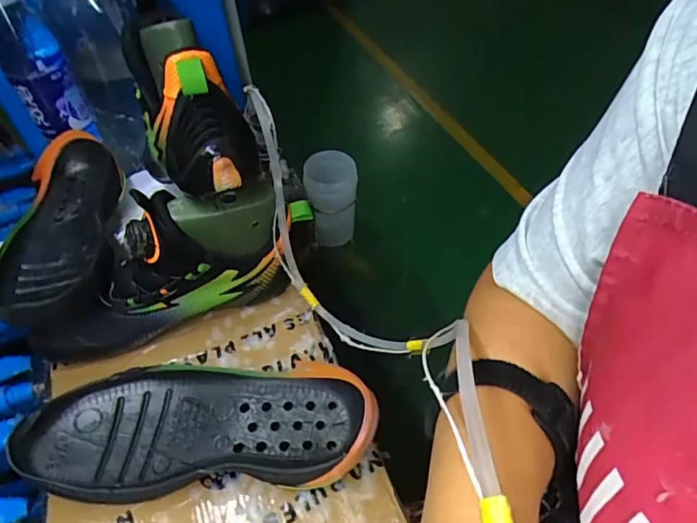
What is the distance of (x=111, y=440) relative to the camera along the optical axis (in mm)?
365

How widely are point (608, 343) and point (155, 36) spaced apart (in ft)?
1.082

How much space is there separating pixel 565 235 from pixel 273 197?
0.230 m

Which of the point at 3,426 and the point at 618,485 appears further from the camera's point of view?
the point at 3,426

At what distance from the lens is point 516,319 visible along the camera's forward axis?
288mm

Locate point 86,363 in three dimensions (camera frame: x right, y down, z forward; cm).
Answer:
(-22.8, 8.9, 43.0)

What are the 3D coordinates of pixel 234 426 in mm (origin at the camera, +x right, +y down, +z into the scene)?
(-84, 122, 365)

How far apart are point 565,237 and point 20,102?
1.923 ft

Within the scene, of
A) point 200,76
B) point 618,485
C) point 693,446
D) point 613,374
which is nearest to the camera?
point 693,446

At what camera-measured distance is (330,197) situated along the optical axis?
688 millimetres

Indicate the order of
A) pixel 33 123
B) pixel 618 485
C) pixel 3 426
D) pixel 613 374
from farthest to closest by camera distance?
pixel 33 123 > pixel 3 426 > pixel 613 374 > pixel 618 485

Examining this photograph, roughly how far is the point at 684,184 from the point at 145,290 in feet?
1.205

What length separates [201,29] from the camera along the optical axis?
632 mm

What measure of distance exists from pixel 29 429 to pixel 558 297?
369 millimetres

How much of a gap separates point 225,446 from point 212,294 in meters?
0.129

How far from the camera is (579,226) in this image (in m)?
0.247

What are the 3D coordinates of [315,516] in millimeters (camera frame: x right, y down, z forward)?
(-23, 176, 341)

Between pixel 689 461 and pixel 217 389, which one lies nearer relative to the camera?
pixel 689 461

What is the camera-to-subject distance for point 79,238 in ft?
1.481

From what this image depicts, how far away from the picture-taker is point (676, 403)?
6.74 inches

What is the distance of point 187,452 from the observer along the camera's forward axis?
35.9 cm

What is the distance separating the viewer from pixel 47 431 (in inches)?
14.20

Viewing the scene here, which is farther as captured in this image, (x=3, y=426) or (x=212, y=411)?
(x=3, y=426)
